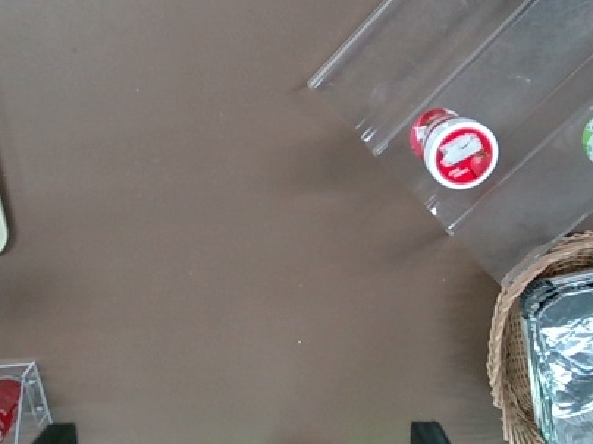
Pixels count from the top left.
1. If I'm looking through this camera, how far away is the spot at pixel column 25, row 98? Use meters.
About 0.583 meters.
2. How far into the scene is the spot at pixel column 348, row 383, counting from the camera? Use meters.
About 0.709 meters.
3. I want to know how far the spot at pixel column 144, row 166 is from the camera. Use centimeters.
About 61.0 centimeters.
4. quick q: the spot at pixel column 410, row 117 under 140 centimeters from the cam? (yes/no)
Yes.
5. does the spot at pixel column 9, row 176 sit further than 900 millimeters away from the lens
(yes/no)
No.
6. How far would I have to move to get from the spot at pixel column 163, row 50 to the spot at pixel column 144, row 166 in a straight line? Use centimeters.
About 12.0 centimeters.
